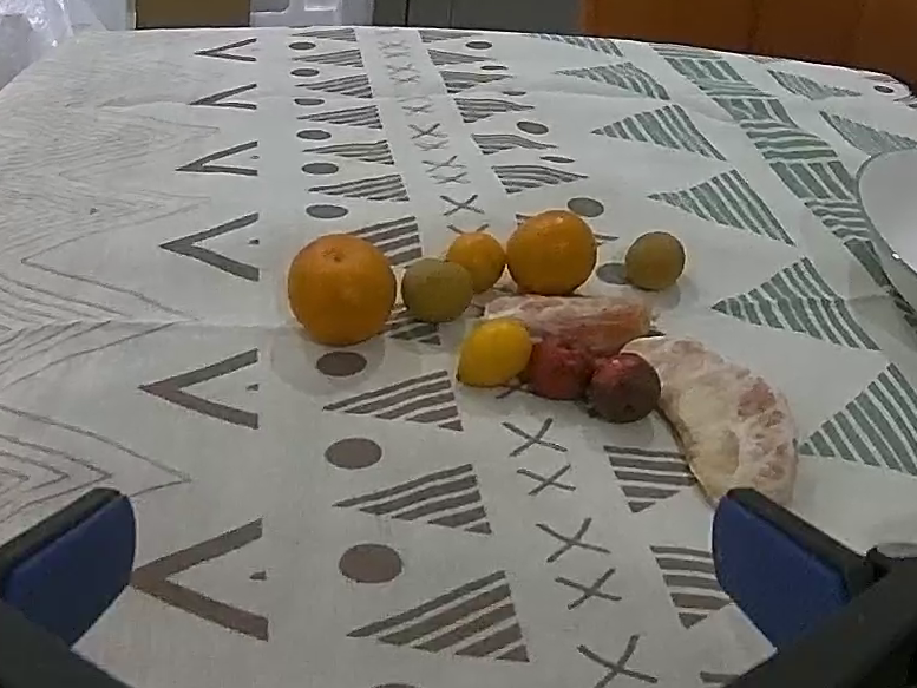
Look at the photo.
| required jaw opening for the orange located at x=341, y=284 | 40 mm |
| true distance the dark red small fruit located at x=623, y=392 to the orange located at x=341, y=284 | 107 mm |
